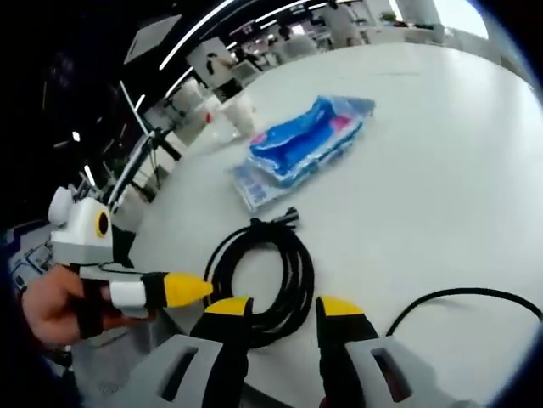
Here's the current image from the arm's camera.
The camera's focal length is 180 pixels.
Input: How far are the coil located at <299, 276> and the spot at pixel <359, 110> from each other? Use a full sentence.
Output: The estimated distance from the spot at pixel <359, 110> to the coil located at <299, 276> is 21.9 cm.
Input: How far off is the coil located at <299, 276> from whoever took this picture? Use a full sentence.
Output: Seen from the camera, the coil located at <299, 276> lies at a depth of 13.8 cm.
Input: Looking from the camera, how much further away is the spot at pixel <244, 192> than the spot at pixel <377, 172>? Use a full sentence.
Output: Taking the spot at pixel <377, 172> as the reference, the spot at pixel <244, 192> is farther away by 4.8 cm.
Input: Straight-line distance, the spot at pixel <239, 226> to the spot at pixel <244, 192>? Use a full sentence.
Output: Measured point to point, the spot at pixel <239, 226> and the spot at pixel <244, 192> are 4.1 cm apart.
Input: Which of the spot at pixel <294, 114> and the spot at pixel <359, 110> is at the front, depth-wise? Use a full sentence.
Output: Of the spot at pixel <294, 114> and the spot at pixel <359, 110>, nearest the camera position is the spot at pixel <359, 110>.
Input: Pick the farther one: the spot at pixel <236, 232> or the spot at pixel <219, 86>. Use a full sentence.
Output: Comparing how far the spot at pixel <236, 232> and the spot at pixel <219, 86> are from the camera, the farther is the spot at pixel <219, 86>.
Input: Let me know the depth of the spot at pixel <239, 226>. Use a full sentence.
Output: The spot at pixel <239, 226> is at a depth of 21.1 cm.
